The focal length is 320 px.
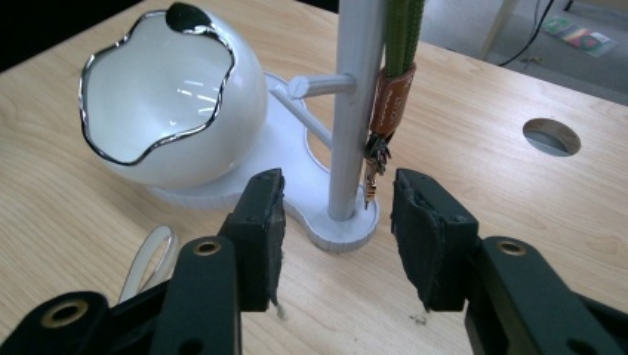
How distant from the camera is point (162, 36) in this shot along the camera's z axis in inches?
9.79

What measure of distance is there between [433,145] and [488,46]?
1.39 metres

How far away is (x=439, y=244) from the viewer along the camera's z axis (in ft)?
0.23

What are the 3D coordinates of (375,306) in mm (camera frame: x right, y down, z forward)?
(42, 87, 216)

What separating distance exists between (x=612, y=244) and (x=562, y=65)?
155.4cm

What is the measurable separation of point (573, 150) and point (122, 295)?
0.39 m

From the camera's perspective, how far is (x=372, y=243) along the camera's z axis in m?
0.24

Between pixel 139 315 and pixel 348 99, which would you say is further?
pixel 348 99

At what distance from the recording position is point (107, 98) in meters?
0.25

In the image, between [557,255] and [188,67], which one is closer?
[557,255]

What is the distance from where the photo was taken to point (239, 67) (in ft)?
0.68

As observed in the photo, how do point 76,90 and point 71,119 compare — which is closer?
point 71,119

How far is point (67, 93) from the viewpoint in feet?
1.15

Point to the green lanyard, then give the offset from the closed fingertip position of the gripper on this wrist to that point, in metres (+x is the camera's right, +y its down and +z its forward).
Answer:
(400,45), offset (0.025, -0.057, 0.011)

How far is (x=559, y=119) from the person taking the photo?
316 millimetres

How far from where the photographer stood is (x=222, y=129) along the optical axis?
7.91 inches

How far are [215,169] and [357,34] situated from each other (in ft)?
0.45

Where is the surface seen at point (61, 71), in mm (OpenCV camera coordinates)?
(-295, -123, 374)
